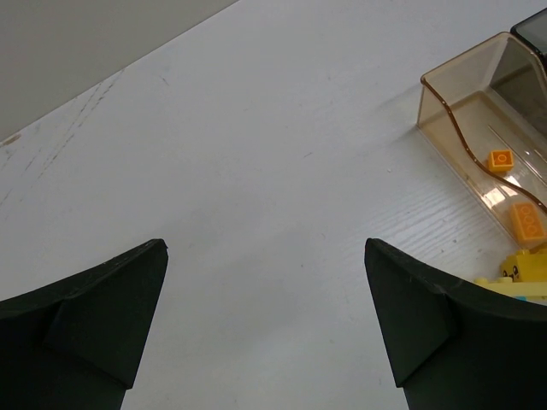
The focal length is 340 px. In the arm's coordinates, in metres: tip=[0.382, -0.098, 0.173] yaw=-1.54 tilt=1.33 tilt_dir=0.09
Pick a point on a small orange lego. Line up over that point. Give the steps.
Small orange lego: at (500, 160)
Spot straight below the gripper: (315, 303)
Gap right in the image ≈ 0.167 m
Gap up in the image ≈ 0.108 m
Image right, in the arm's axes = (cos(yaw), sin(yaw)) = (cos(-1.54), sin(-1.54)) = (0.031, -1.000)
Image up, in the arm's axes = (-sin(yaw), cos(yaw)) = (1.000, 0.031)
Move = gap right * image right + gap up * image up = 0.167 * (0.031, -1.000) + 0.108 * (1.000, 0.031) = (0.113, -0.164) m
Goal = tip + move = (0.382, -0.098) + (0.113, -0.164) = (0.495, -0.262) m
Distance to move = sqrt(0.113^2 + (-0.164)^2) = 0.199 m
Lined up before moving (within 0.02 m)? 0.199 >= 0.02, so no
